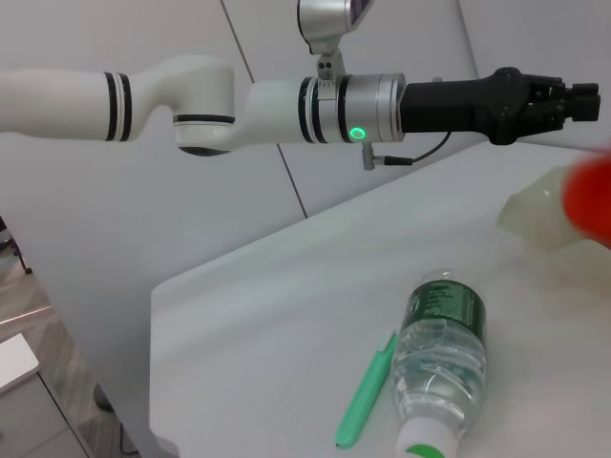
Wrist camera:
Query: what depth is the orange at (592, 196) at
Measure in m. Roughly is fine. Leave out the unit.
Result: 0.48
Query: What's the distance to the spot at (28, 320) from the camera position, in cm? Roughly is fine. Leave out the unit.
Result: 356
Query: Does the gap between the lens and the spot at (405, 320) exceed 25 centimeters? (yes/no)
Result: Yes.
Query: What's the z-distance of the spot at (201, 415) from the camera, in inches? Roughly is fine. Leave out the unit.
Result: 20
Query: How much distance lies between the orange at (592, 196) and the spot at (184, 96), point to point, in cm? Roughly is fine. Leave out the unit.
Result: 35
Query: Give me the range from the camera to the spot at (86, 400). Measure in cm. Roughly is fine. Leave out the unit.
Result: 228
